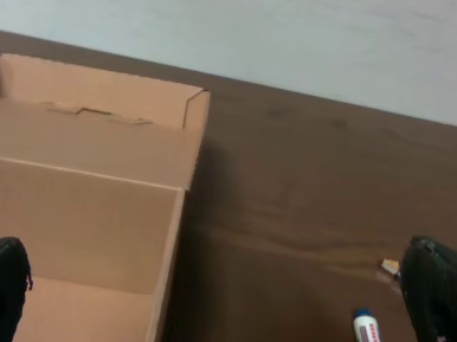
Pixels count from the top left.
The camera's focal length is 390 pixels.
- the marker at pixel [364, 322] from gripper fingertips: 220 mm
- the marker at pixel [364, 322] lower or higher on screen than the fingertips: lower
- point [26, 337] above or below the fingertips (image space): below
